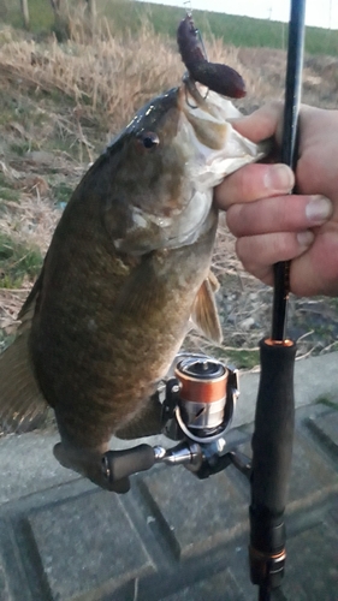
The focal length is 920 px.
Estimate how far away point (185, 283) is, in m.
0.609
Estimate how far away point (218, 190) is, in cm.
58.1
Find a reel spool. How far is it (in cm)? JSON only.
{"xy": [205, 397], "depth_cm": 66.6}
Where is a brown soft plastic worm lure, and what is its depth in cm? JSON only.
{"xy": [206, 67], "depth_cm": 49.6}
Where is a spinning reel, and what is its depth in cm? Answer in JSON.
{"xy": [189, 423], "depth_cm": 67.8}
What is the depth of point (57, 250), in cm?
61.7
